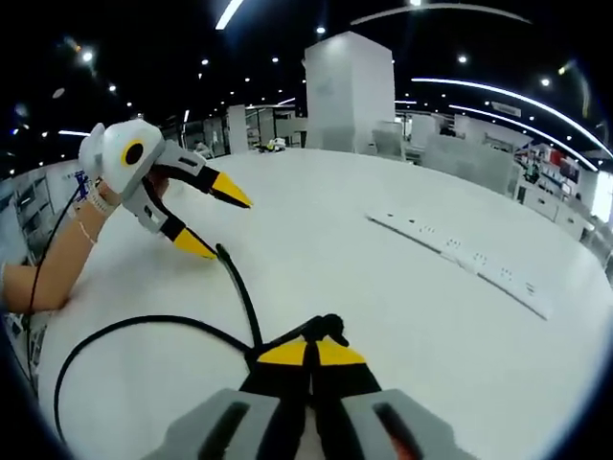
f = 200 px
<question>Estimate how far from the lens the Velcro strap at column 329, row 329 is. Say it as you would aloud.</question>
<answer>thirteen centimetres</answer>
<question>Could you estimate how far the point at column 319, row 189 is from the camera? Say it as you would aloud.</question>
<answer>forty-two centimetres</answer>
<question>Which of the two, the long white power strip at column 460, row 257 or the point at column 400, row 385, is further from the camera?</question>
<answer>the long white power strip at column 460, row 257</answer>
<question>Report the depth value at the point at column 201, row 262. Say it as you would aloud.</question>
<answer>twenty-one centimetres</answer>
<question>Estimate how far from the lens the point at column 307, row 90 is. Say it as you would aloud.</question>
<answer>two hundred fifty-eight centimetres</answer>
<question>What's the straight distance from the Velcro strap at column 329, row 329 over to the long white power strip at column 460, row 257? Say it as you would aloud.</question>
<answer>eighteen centimetres</answer>
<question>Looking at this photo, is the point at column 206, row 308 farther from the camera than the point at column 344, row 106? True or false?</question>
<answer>false</answer>
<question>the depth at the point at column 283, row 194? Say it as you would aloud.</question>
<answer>forty centimetres</answer>
